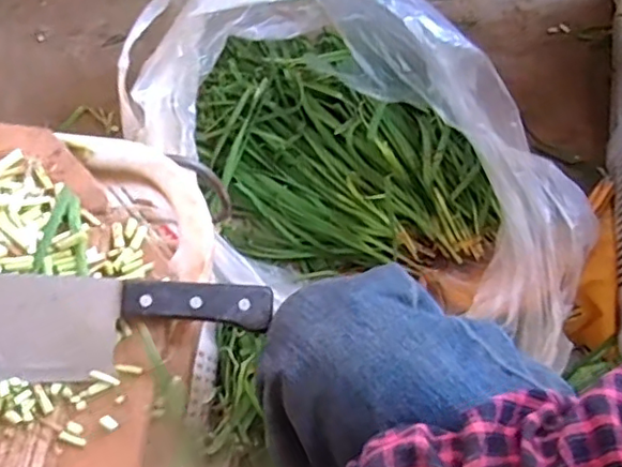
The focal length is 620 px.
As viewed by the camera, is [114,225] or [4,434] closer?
[4,434]

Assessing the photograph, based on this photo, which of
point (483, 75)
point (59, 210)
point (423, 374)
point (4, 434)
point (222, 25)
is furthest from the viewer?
point (222, 25)

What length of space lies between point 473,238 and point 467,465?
502mm

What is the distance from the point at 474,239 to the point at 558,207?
12.7cm

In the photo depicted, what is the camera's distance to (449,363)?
36.7 cm

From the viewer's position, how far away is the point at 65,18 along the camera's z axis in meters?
0.938

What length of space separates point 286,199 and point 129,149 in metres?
0.353

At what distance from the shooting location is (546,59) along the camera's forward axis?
0.874 metres

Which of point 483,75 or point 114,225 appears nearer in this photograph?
point 114,225

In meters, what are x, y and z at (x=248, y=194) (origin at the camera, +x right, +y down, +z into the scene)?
(-0.080, -0.051, 0.827)

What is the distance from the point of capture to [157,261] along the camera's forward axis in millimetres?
444

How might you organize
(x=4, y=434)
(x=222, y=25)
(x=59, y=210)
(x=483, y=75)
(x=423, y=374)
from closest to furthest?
1. (x=423, y=374)
2. (x=4, y=434)
3. (x=59, y=210)
4. (x=483, y=75)
5. (x=222, y=25)

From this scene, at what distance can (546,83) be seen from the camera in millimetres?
874

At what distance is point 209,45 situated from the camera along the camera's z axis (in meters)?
0.795

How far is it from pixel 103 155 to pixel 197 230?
93mm

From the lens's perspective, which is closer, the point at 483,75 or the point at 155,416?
the point at 155,416

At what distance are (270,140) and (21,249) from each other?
44.9 cm

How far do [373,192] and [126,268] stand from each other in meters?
0.409

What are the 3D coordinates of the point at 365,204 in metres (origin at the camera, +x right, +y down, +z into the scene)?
(0.070, -0.037, 0.794)

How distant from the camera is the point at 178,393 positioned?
0.432m

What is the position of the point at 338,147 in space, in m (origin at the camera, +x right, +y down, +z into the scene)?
(0.036, -0.110, 0.799)

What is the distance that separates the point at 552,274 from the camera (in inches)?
26.38

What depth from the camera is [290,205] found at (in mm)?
820
